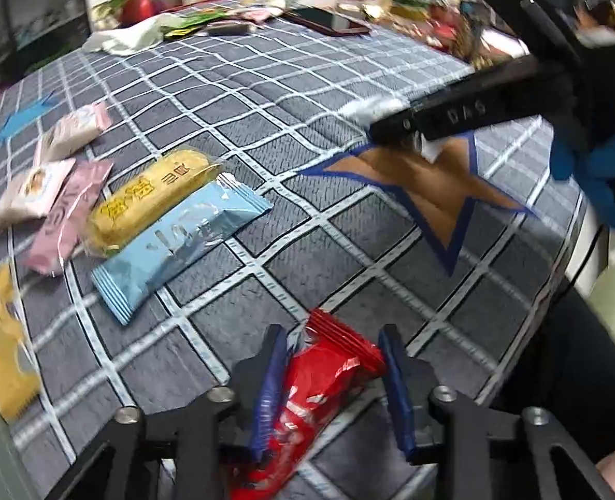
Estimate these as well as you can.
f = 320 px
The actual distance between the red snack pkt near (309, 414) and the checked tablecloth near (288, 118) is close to 7.8 inches.
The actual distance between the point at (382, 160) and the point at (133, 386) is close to 7.4 inches.
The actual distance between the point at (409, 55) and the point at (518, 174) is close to 9.4 inches.
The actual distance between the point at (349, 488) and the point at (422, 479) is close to 1.1 inches.
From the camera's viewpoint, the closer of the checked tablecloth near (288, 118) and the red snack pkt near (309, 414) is the red snack pkt.
